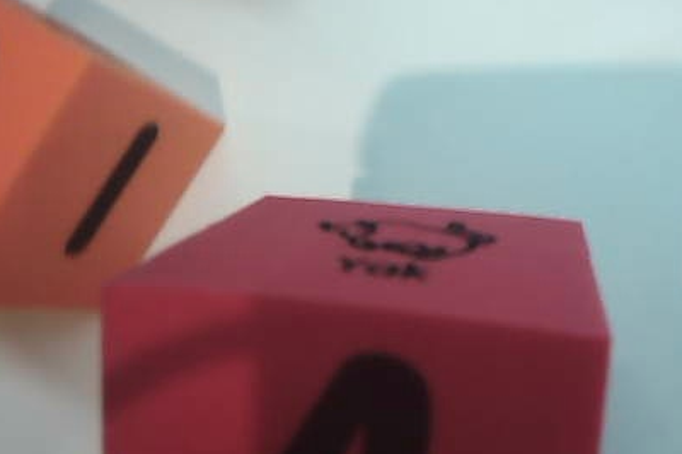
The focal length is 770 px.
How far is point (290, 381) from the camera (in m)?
0.077
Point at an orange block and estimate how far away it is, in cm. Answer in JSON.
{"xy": [40, 151], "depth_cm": 13.7}
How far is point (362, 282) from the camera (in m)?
0.083
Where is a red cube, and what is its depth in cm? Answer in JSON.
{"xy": [353, 391], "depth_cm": 7.6}
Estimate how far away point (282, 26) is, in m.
0.188
